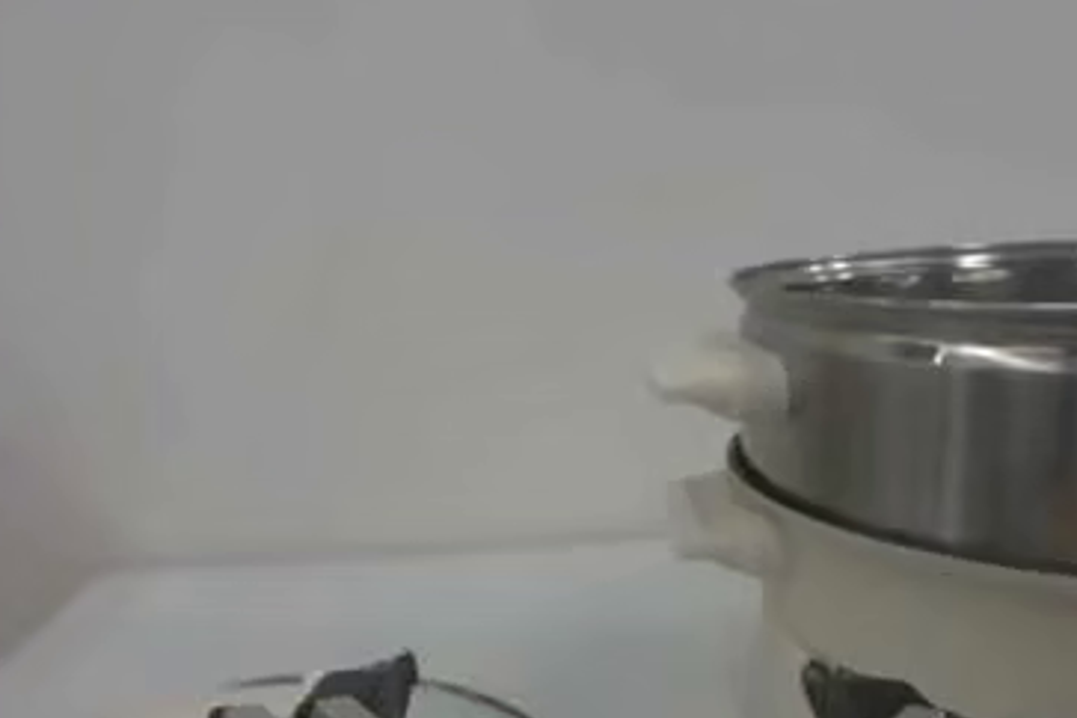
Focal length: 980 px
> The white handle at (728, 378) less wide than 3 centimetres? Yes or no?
No
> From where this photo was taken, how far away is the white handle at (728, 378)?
34.3 centimetres
